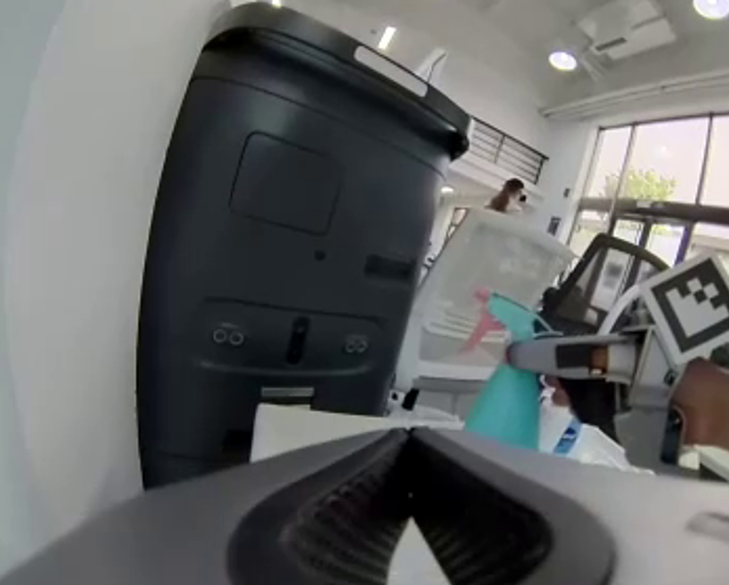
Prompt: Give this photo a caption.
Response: A gripper's camera looks out past a large dark plastic object into a bright room with tall windows.

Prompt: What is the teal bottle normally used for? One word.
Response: Spraying

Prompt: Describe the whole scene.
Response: A large dark plastic object stands beside a white wall, with a teal bottle and a mechanical arm to its right. Behind them are a clear plastic container, a person with dark hair, a railing and tall windows. Part of a dark gripper shows along the bottom edge.

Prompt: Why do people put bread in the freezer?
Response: Freezing bread keeps it from going stale or mouldy for longer.

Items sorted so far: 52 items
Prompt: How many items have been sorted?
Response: 52 items

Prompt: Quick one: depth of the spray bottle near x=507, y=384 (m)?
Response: 0.264 metres

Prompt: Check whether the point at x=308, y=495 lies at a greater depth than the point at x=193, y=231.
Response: no

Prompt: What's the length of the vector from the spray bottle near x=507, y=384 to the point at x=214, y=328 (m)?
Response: 0.424 metres

